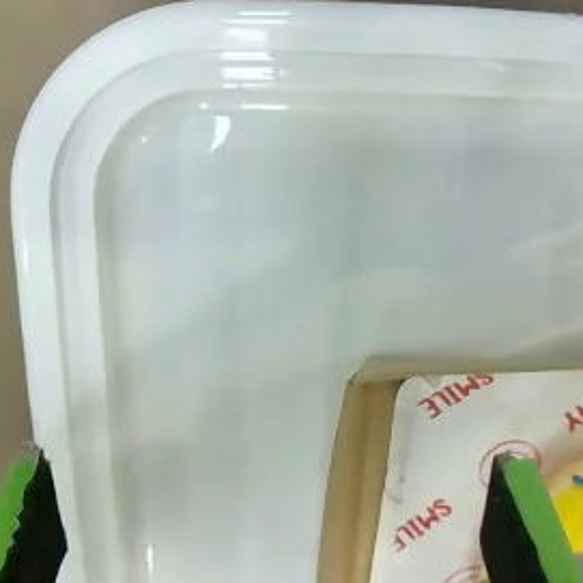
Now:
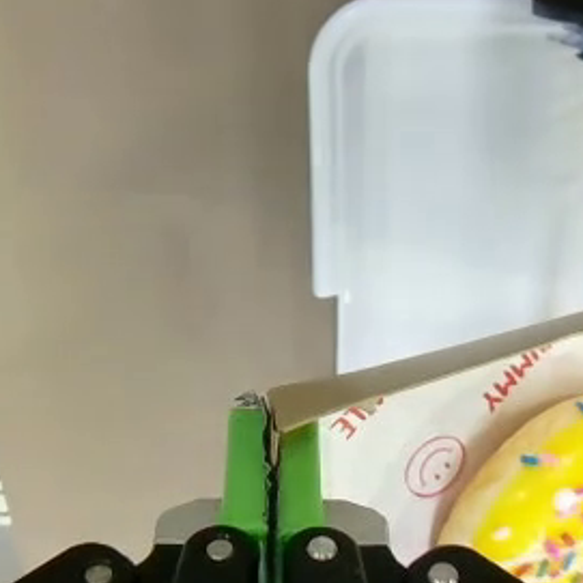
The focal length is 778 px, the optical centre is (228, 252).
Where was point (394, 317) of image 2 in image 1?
out of view
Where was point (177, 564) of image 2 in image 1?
on the gripper
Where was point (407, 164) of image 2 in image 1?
[273, 414]
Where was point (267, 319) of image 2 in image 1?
out of view
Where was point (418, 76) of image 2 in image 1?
[302, 216]
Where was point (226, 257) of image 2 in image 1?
out of view
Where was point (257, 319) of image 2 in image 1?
out of view
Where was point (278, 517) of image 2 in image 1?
on the gripper
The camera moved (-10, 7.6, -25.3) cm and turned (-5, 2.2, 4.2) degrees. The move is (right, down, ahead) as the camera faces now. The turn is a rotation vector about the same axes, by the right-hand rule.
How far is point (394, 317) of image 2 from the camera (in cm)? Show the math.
Match in image 1: out of view, so can't triangulate
Estimated depth ~ 49.5 cm
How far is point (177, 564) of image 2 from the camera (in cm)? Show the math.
Match in image 1: it moves with the camera, so can't triangulate
Estimated depth ~ 10.2 cm
